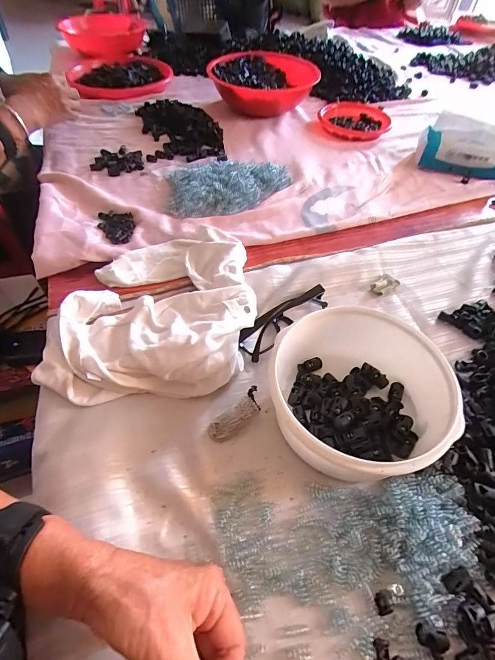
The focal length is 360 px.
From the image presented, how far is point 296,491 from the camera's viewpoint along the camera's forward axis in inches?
12.56

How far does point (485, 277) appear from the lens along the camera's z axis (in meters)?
0.491

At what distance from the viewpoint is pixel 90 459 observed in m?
0.326

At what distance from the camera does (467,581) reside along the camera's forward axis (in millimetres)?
267

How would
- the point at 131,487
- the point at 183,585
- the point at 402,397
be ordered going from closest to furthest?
the point at 183,585, the point at 131,487, the point at 402,397

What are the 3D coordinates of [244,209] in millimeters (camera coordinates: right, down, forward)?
(-5, -204, 601)

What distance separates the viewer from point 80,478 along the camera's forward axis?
31.5 centimetres

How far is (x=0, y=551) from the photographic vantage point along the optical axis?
21.9 cm

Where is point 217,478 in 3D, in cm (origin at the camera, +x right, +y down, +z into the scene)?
(-2.7, 13.7, 32.8)

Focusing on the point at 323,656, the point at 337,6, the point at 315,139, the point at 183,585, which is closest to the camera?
the point at 183,585

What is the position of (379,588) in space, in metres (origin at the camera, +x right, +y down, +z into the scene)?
(0.102, 0.200, 0.275)

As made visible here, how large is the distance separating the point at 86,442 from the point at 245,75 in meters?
0.929

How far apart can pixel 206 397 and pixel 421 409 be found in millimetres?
214

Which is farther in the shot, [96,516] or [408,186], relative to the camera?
[408,186]

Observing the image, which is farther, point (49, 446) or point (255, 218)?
point (255, 218)

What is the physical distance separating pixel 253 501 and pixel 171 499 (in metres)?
0.072

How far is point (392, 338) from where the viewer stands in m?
0.365

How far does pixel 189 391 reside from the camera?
0.372 m

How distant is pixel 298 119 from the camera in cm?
89.4

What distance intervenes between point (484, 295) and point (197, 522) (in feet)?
1.469

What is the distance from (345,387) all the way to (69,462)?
27.5 centimetres

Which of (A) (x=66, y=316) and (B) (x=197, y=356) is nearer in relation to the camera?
(B) (x=197, y=356)

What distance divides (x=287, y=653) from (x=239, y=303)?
301mm
